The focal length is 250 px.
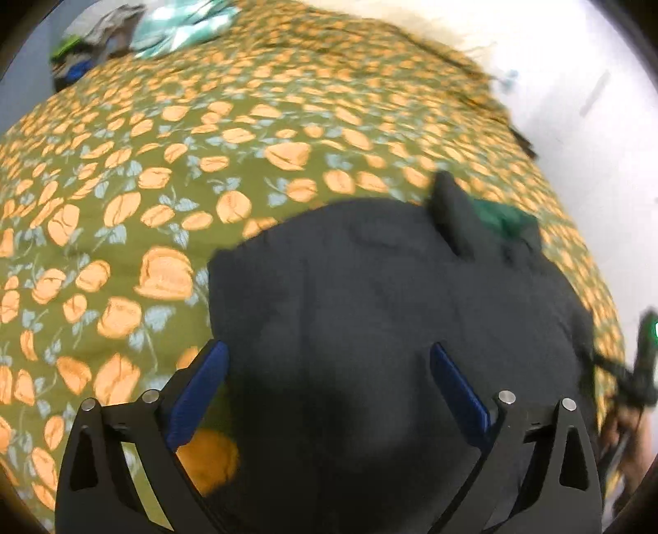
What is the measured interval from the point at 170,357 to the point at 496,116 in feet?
4.401

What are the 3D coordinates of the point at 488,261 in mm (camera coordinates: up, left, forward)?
(14, -165, 225)

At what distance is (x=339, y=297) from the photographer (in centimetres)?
16.2

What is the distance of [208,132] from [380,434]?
368 millimetres

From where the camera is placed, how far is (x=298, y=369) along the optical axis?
0.439 feet

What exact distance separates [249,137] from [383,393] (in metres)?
0.317

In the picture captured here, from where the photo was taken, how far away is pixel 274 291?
16.0cm

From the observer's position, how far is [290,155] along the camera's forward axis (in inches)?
10.94

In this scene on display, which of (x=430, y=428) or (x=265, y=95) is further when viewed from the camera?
(x=265, y=95)

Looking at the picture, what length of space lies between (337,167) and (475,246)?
183 millimetres

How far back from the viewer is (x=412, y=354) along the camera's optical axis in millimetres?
147

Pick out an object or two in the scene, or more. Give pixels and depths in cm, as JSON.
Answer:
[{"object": "black puffy jacket", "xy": [370, 287], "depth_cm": 17.2}, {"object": "olive bedspread", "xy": [164, 164], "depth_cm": 22.4}]

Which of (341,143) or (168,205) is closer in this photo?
(168,205)

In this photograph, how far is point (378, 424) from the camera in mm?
119

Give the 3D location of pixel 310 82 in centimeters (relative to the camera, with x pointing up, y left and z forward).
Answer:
(45.7, 4.3, 47.3)

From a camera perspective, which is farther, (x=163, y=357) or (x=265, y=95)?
(x=265, y=95)

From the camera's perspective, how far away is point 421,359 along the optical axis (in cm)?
14.6

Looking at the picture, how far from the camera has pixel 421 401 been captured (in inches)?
5.06
